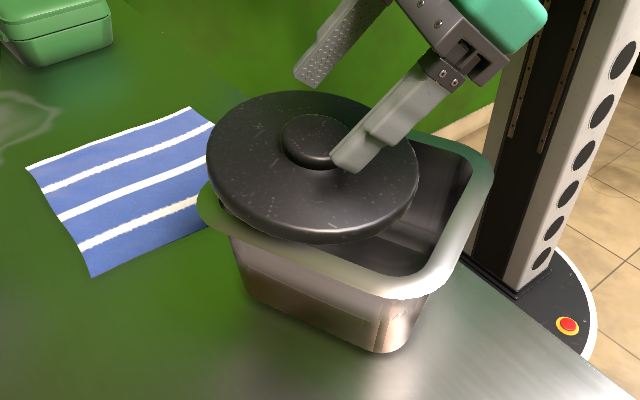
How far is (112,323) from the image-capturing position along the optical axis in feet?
1.281

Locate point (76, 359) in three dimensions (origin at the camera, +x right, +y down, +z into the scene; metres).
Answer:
(-0.174, 0.114, 0.368)

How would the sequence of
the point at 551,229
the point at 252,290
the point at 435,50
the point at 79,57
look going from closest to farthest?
the point at 435,50, the point at 252,290, the point at 79,57, the point at 551,229

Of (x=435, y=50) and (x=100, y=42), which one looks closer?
(x=435, y=50)

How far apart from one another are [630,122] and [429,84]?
2331 mm

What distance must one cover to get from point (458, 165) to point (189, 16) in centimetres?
92.2

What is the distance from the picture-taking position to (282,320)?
39.1 cm

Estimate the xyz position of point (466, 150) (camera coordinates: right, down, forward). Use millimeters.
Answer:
(108, -37, 381)

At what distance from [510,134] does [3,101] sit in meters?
0.846

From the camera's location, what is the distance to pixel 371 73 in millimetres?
1592

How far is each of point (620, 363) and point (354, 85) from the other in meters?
1.063

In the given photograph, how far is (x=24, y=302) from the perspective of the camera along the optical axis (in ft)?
1.332

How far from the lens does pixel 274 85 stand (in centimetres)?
138.0

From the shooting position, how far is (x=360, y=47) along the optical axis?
1.502 metres

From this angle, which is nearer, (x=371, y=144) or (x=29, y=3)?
(x=371, y=144)

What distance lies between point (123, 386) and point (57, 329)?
0.256 ft

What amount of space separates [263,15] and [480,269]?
2.647 feet

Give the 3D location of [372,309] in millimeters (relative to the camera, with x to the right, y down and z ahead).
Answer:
(33, 68, 322)

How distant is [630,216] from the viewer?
1774mm

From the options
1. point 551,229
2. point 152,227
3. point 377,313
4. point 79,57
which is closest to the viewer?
point 377,313

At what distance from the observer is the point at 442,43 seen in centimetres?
24.7

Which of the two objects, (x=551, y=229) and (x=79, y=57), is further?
(x=551, y=229)

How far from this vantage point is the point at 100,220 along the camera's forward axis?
47.3 centimetres
